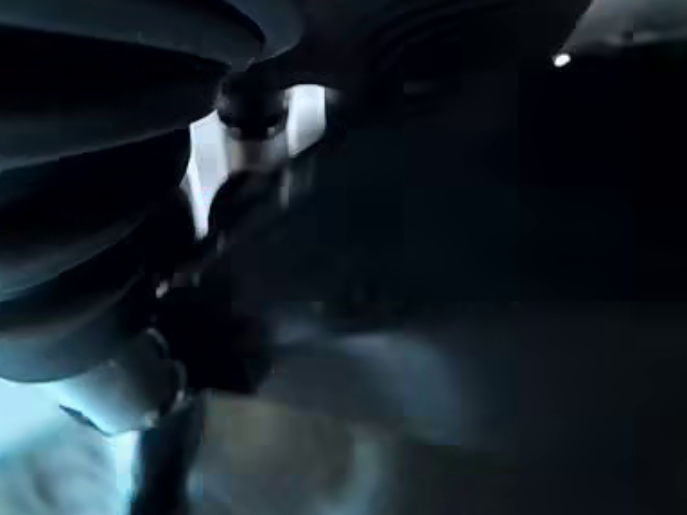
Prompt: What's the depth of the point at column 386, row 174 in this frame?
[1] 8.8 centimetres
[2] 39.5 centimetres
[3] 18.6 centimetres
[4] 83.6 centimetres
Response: 1

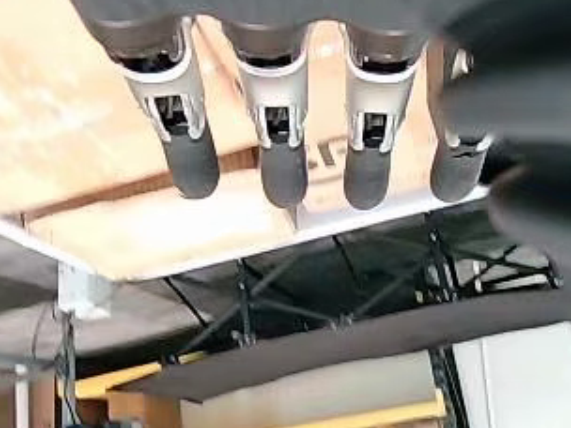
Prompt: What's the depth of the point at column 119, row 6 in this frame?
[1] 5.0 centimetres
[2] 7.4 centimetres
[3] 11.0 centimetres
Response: 3

